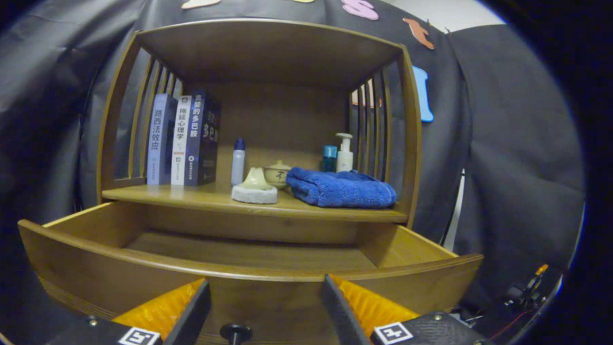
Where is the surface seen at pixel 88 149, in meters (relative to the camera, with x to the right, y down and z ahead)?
(-0.613, -0.109, 0.403)

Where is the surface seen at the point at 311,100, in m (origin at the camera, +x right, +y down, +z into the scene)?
(0.025, -0.264, 0.680)

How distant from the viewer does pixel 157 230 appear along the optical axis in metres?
0.406

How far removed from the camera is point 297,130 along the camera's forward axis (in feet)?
2.217

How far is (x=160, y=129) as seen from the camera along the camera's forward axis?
42.4cm

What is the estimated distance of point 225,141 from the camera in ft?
2.092

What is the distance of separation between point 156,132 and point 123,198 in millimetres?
229

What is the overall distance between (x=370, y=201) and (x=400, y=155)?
21.24 inches

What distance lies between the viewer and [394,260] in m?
0.330

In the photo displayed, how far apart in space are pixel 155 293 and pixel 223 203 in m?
0.192

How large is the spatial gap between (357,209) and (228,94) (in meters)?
0.552

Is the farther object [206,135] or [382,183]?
[206,135]

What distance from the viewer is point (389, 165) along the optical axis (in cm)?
45.3

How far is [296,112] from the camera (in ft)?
2.209

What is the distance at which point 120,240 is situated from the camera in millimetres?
270

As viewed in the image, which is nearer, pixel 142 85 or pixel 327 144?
pixel 142 85

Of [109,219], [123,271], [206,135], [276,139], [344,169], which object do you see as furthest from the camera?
[276,139]
